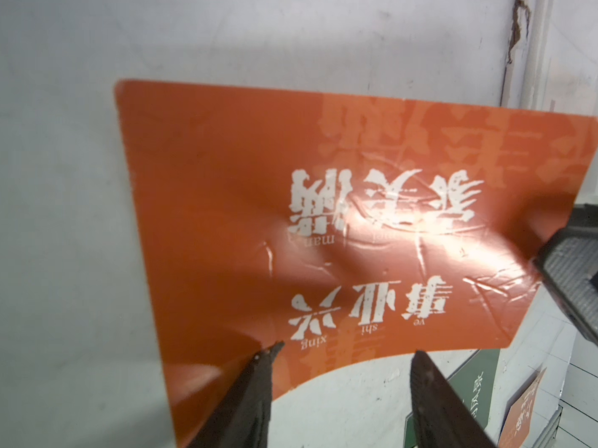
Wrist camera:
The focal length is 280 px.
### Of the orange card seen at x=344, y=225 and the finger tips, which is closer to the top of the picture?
the orange card seen at x=344, y=225

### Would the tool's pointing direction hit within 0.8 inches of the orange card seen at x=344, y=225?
no

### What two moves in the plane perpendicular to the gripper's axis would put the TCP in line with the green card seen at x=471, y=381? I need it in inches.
right 4.6 inches; down 5.6 inches

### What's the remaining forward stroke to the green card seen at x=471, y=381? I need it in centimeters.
approx. 8.4 centimeters

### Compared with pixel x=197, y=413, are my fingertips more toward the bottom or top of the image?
top

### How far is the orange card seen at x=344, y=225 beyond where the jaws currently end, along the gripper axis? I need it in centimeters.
approx. 1.2 centimeters

